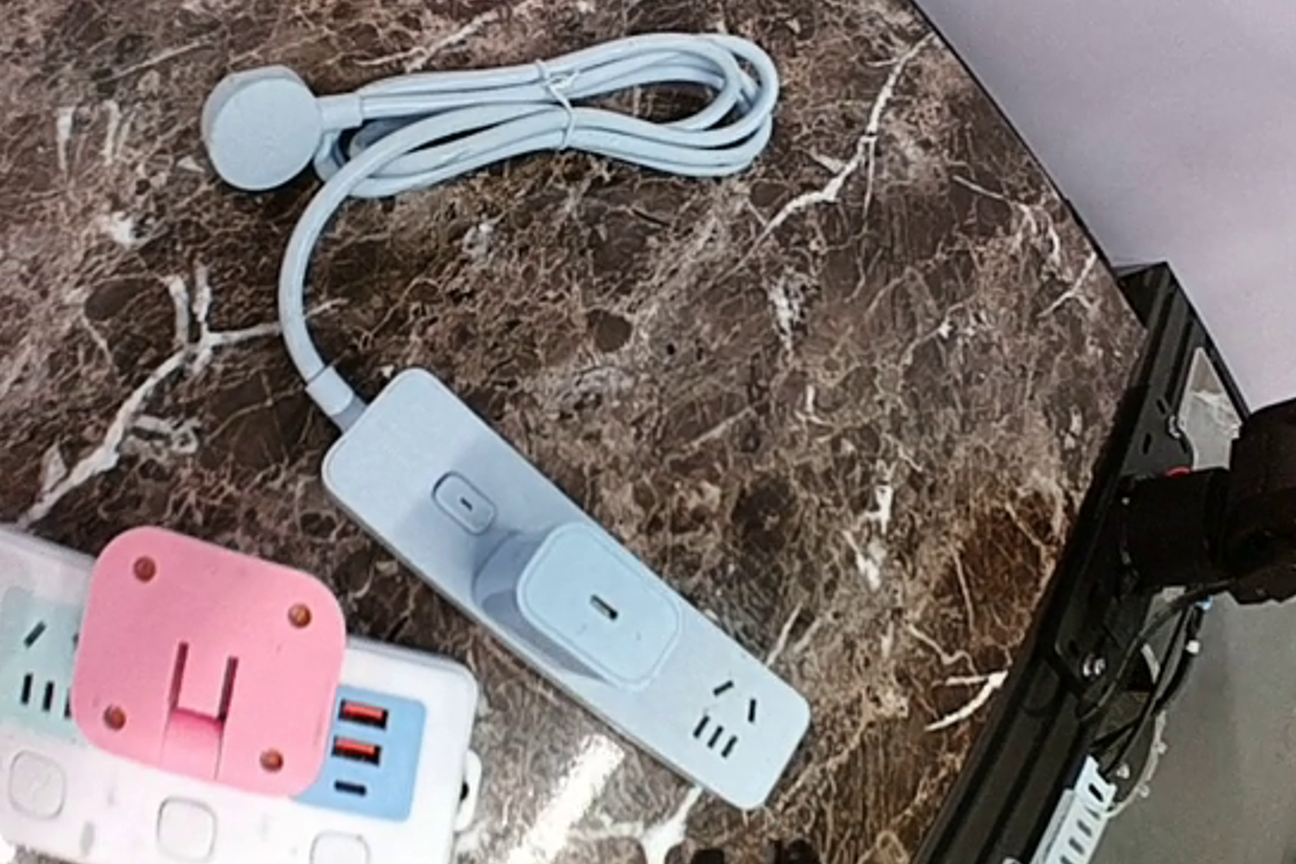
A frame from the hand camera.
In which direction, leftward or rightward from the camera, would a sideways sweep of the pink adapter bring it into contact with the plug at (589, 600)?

Rightward.

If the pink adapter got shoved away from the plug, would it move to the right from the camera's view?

No.

